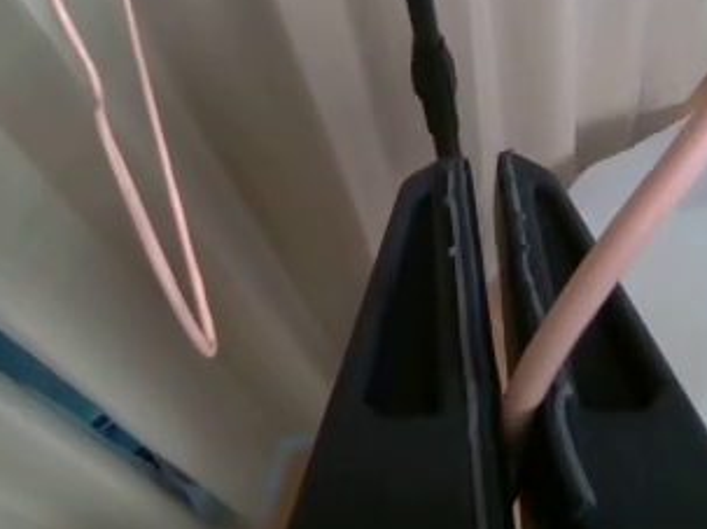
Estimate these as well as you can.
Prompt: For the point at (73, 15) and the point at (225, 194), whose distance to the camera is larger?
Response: the point at (225, 194)

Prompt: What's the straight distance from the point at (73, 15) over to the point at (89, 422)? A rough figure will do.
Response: 52 cm

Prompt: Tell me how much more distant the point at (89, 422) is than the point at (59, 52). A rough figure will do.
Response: 34 cm

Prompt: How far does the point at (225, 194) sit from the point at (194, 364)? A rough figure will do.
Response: 27 cm

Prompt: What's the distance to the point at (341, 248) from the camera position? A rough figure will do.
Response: 101 cm

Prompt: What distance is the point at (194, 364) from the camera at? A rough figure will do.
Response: 98 cm

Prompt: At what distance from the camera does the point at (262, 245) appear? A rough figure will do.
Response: 91 cm

